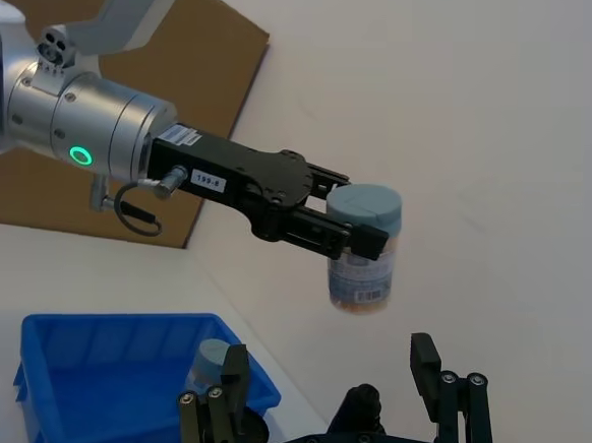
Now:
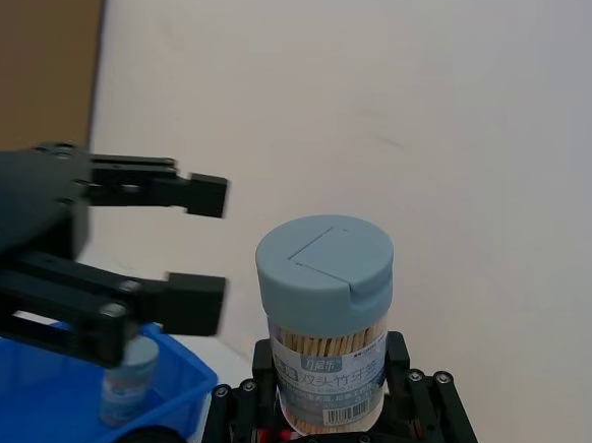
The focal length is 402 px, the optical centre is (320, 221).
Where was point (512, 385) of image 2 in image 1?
out of view
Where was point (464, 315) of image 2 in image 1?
[519, 395]
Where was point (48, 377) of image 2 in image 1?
[145, 359]
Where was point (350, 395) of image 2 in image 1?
moved
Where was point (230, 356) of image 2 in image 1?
[288, 386]
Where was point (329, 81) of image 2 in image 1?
[427, 161]
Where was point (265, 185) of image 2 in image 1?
hidden
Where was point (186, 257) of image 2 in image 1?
[269, 288]
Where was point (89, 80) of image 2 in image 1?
[223, 126]
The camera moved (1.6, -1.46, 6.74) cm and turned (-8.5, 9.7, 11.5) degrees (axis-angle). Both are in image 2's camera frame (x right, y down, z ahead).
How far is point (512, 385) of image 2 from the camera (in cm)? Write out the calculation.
Match in image 1: out of view, so can't triangulate
Estimated depth ~ 37.6 cm
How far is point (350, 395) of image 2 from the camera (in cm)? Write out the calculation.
Match in image 1: it moved, so can't triangulate
Estimated depth ~ 13.5 cm
